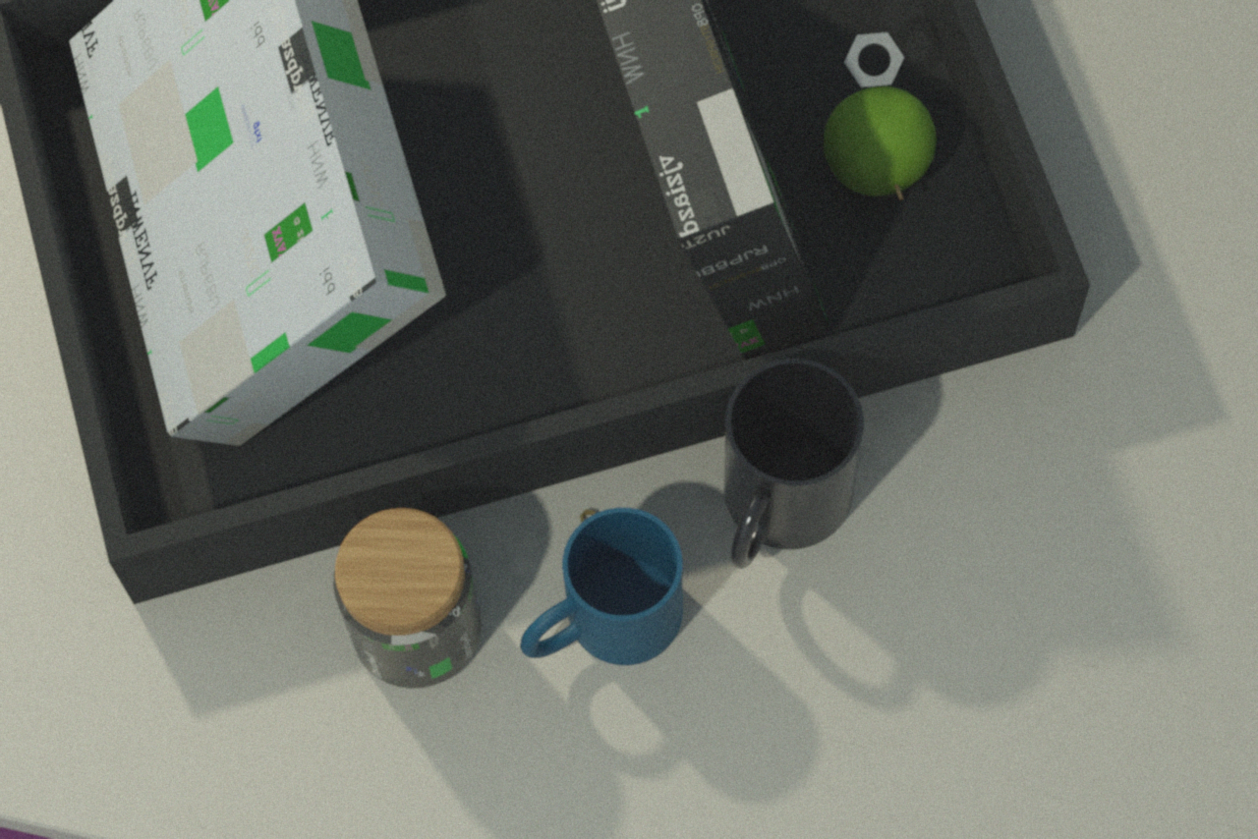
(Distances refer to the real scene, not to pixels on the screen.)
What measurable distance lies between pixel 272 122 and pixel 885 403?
1.345 ft

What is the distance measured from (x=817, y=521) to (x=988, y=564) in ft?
0.37

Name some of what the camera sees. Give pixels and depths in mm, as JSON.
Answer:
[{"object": "box", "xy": [253, 199], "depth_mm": 1593}, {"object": "nut", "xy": [874, 40], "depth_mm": 1675}]

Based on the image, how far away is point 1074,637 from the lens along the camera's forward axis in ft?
5.27

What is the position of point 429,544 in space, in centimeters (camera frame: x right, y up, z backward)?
(-11.2, -7.1, -152.1)

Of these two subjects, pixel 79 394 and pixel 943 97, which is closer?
pixel 79 394

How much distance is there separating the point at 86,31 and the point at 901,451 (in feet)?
1.90

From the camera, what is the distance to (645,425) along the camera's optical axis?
5.273 feet

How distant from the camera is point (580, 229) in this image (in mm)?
1714

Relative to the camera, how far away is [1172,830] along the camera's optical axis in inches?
61.36

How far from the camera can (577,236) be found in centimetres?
171.2

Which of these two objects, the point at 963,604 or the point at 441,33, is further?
the point at 441,33

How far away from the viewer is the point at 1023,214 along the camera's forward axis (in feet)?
5.46

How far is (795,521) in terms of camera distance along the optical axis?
1585mm

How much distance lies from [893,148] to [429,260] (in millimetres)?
304

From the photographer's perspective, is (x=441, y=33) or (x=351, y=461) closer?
(x=351, y=461)

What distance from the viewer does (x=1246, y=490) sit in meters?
1.64

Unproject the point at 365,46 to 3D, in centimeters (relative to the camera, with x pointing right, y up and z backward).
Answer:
(-15.8, 22.3, -161.9)
